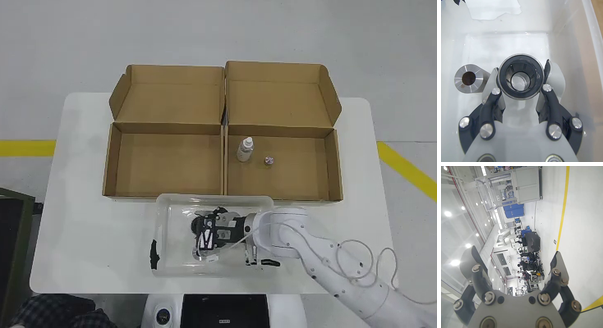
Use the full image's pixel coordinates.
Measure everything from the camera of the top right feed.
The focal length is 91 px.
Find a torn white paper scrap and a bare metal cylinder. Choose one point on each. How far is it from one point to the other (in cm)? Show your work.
Torn white paper scrap: pixel (492, 2), depth ≈ 12.2 cm
Bare metal cylinder: pixel (468, 81), depth ≈ 12.3 cm
Offset across the image ≈ 11.4 cm
Depth offset = 12.3 - 12.2 = 0.1 cm
Total distance = √(offset across the image² + depth offset²) = √(11.4² + 0.1²) = 11.4 cm
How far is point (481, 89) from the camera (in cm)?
12.5
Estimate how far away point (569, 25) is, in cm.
12.0
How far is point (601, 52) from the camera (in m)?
0.079
